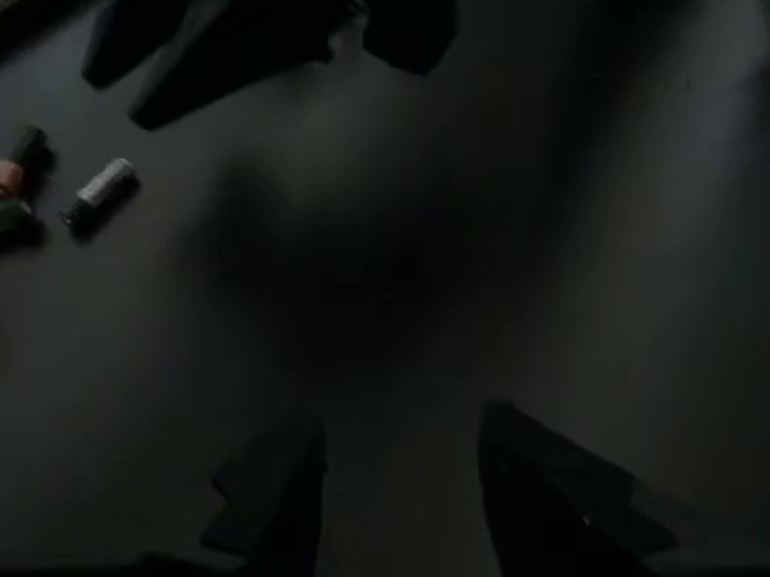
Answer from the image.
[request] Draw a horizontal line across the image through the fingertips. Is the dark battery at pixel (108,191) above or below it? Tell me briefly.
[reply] The dark battery at pixel (108,191) appears above the fingertips in the image.
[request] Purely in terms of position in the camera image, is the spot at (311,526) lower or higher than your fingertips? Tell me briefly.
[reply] In the camera image, the spot at (311,526) appears lower than the fingertips.
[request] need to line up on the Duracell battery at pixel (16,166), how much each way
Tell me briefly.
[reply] I'd say 0.169 m to the left and 0.025 m up.
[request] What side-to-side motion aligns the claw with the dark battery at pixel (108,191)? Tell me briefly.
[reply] Approximately 0.118 m to the left.
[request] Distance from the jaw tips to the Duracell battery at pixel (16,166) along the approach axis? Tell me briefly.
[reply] Still 0.211 m.
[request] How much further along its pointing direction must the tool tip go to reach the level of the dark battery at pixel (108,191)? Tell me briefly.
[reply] The dark battery at pixel (108,191): 0.195 m.
